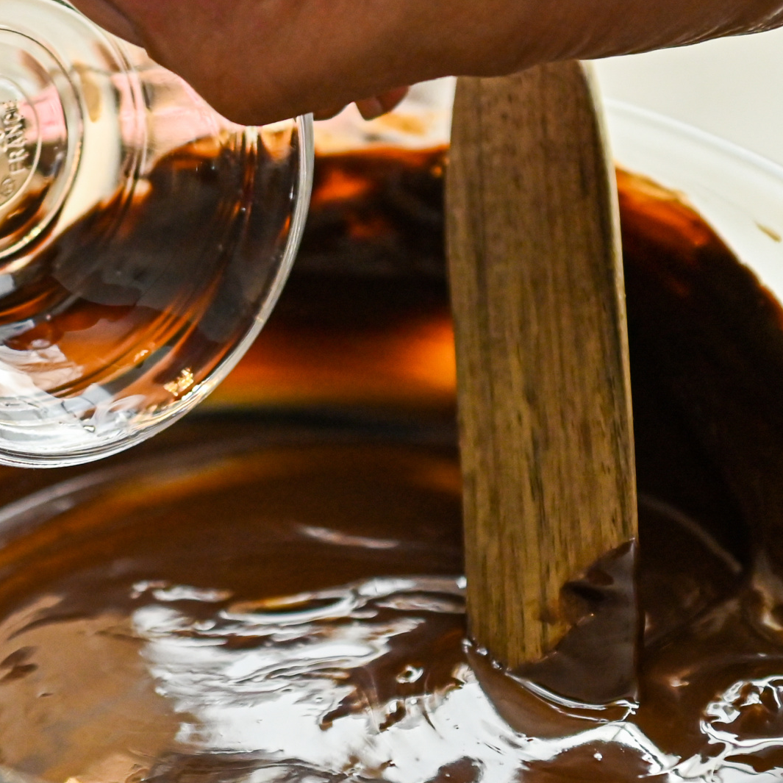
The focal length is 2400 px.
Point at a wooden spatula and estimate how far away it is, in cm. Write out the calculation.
Pixel: (543, 379)
Edges: (521, 75), (565, 692)
Size in the image = √((565 - 521)² + (692 - 75)²) = 619 px
Physical size ≈ 8.7 cm
Depth = focal length × physical size / size in the image = 2400 × 8.7 / 619 = 33.7 cm
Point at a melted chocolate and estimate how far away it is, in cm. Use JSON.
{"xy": [352, 559], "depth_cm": 37.9}
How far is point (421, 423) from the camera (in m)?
0.41
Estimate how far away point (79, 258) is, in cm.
34.5
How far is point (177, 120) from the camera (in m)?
0.34
